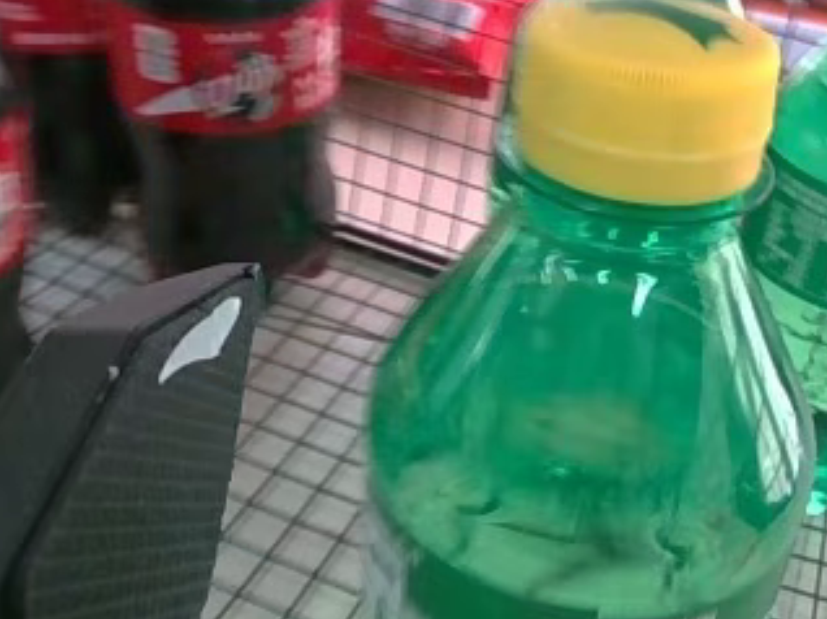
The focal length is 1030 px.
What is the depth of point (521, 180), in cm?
11.6
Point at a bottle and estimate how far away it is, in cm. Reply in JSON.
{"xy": [589, 490], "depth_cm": 11.7}
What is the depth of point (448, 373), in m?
0.124
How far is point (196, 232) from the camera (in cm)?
29.3
